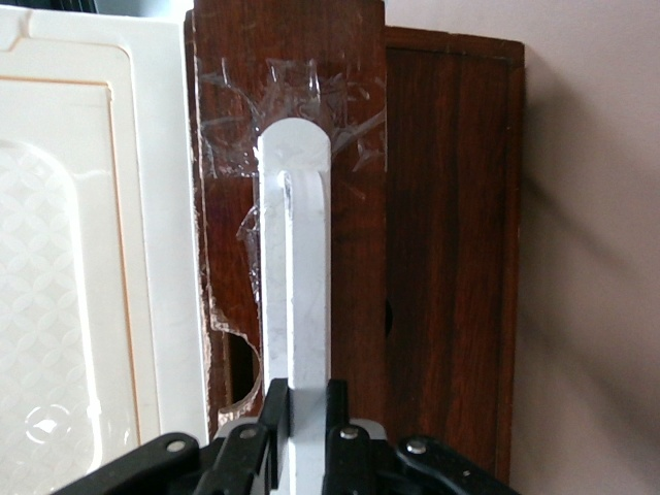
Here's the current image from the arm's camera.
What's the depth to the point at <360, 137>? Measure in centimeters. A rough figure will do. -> 17 cm
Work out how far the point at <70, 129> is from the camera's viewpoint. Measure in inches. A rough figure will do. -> 8 in
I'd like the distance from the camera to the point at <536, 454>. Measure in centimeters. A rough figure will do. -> 27 cm
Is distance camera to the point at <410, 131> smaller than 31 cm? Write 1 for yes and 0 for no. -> 1
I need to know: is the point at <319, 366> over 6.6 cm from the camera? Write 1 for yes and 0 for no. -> 1
